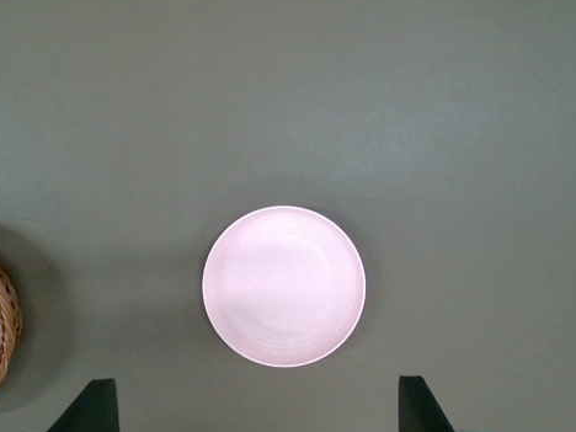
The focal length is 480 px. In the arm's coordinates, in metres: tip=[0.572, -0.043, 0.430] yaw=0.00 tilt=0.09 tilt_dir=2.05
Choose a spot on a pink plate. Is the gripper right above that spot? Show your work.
Pink plate: pixel (282, 281)
Going straight down, the gripper lands at: (292, 247)
Error right in the picture ≈ -0.013 m
Error up in the picture ≈ -0.043 m
Picture right, in the arm's axes = (cos(yaw), sin(yaw)) = (cos(0.00), sin(0.00)) = (1.000, 0.000)
Picture up, in the arm's axes = (-sin(yaw), cos(yaw)) = (0.000, 1.000)
Move = error right · picture right + error up · picture up = -0.013 · (1.000, 0.000) + (-0.043) · (0.000, 1.000) = (-0.013, -0.043) m
Target = tip + move = (0.572, -0.043) + (-0.013, -0.043) = (0.559, -0.086) m
Length of the move = √((-0.013)² + (-0.043)²) = 0.045 m
Lined up (within 0.02 m)? 0.045 ≥ 0.02, so no
